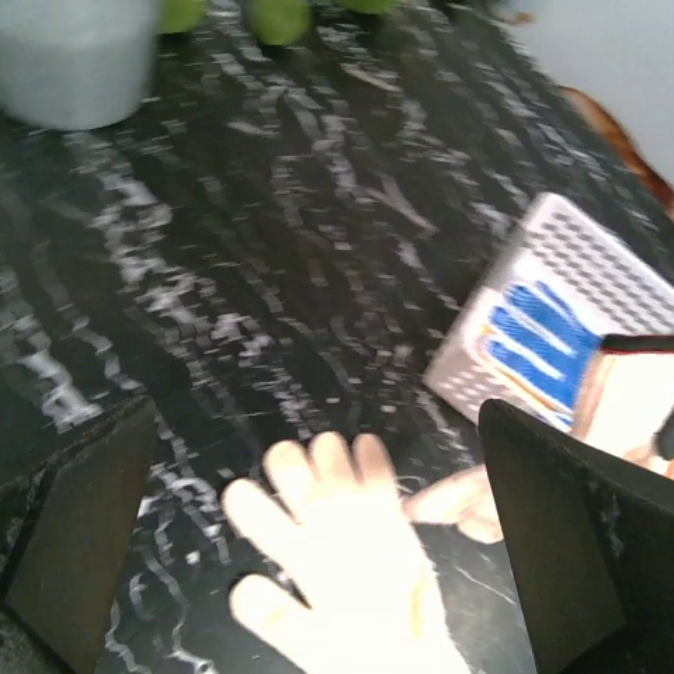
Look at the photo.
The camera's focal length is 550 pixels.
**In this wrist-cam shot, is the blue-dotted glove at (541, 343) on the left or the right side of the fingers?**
right

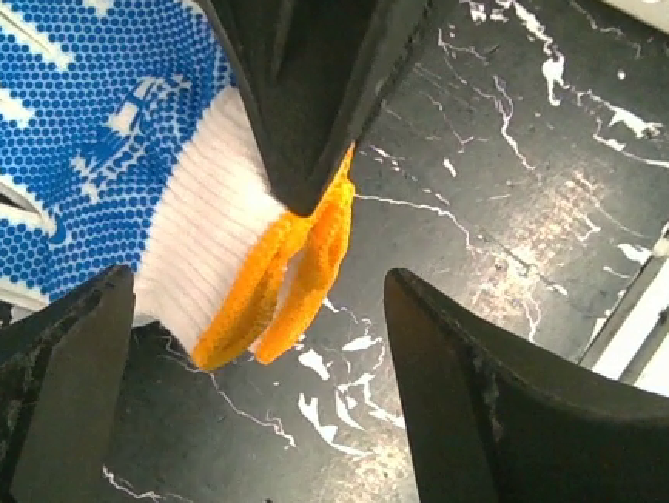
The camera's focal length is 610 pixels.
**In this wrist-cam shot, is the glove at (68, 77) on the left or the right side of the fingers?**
left

